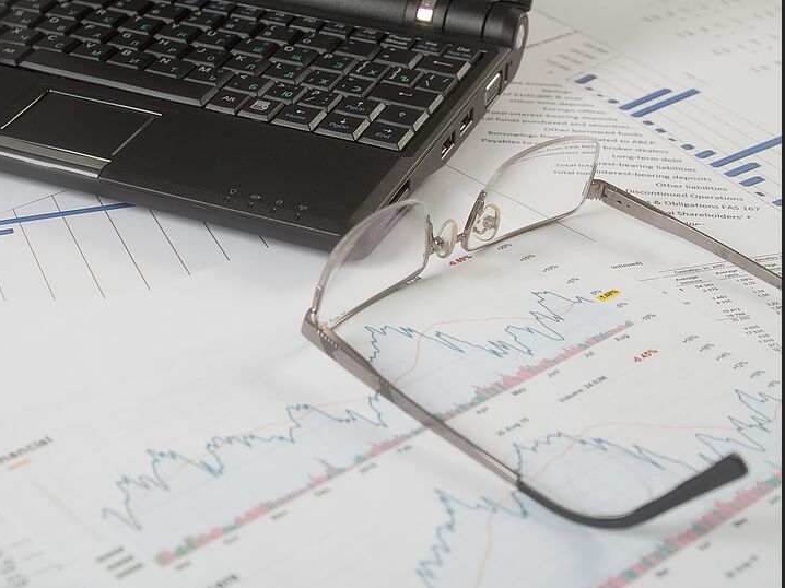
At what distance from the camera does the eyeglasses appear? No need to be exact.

approx. 436 millimeters

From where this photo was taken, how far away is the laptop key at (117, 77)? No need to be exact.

approx. 511 millimeters

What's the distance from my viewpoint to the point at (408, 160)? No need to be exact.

approx. 474 millimeters

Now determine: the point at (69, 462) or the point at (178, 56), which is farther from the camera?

the point at (178, 56)

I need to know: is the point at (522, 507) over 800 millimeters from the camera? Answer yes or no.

no

